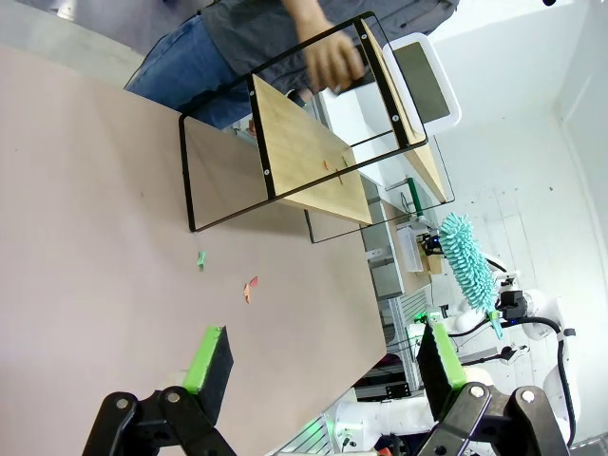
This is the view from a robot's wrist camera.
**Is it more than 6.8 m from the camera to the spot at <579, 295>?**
Nope.

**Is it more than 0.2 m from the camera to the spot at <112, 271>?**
Yep.

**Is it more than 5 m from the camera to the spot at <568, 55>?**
Nope.

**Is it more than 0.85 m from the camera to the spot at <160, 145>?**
Nope.

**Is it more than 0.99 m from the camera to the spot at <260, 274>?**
Nope.

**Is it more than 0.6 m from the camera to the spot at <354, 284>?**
Yep.

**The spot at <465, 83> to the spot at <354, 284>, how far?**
Approx. 3.064 m.

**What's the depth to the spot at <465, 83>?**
Approx. 3.070 m.

